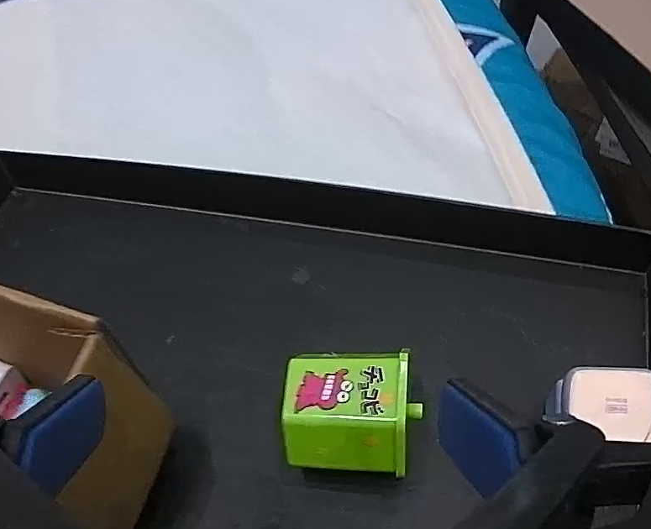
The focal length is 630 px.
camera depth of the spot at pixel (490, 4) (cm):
47.4
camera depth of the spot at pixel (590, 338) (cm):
30.2
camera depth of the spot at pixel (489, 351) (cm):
30.4
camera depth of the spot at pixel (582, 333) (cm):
30.3
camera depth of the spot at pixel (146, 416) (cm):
24.6
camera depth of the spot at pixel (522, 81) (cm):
41.3
